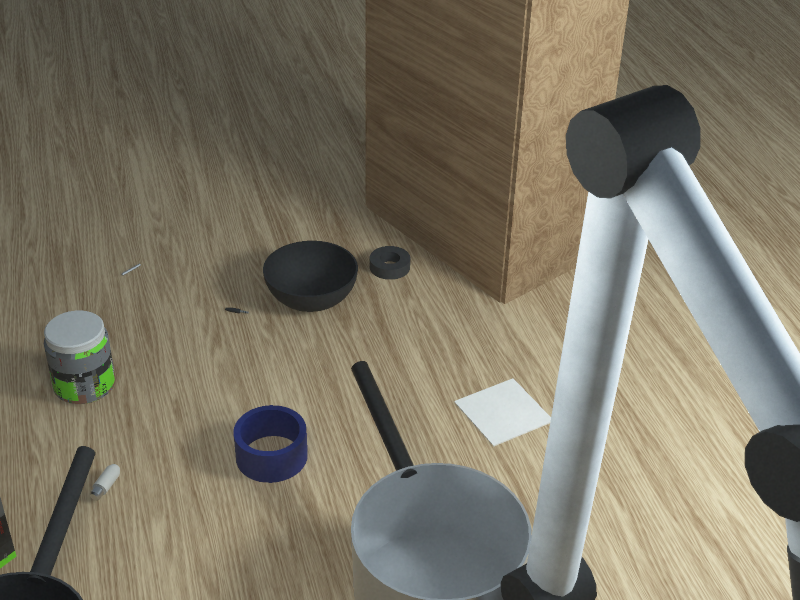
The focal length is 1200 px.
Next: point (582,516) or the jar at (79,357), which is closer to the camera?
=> Point (582,516).
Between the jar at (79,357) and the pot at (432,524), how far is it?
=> 1.7 ft.
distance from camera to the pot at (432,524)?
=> 4.8 ft.
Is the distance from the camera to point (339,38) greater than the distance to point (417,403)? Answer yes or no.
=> Yes.
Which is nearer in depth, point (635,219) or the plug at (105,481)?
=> Point (635,219).
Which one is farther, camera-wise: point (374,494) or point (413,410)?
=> Point (413,410).
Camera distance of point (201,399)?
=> 5.4 ft.
